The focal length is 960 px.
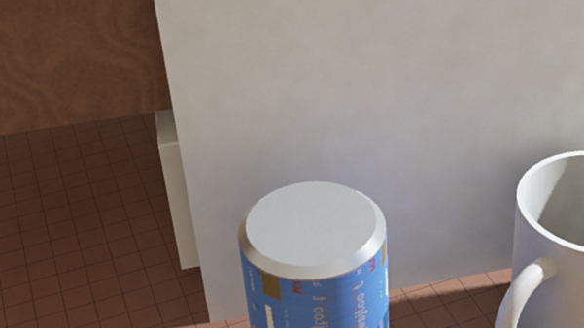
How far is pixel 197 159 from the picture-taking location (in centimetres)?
48.7

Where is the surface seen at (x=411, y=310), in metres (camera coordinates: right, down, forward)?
(0.068, 0.083, 0.548)

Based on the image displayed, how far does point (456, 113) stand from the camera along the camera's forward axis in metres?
0.497

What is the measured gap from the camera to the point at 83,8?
18.11 inches

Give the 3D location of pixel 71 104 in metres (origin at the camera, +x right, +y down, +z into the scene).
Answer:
(-0.111, -0.030, 0.489)

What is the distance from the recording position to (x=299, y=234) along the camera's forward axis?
0.421 m

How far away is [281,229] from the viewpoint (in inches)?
16.70

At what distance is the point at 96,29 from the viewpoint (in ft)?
1.534

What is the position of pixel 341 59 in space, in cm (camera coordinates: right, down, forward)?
(2.4, -5.1, 46.7)

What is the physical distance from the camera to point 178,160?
517 millimetres

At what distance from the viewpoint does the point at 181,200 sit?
53.3cm

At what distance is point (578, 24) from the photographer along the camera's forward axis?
0.479 meters
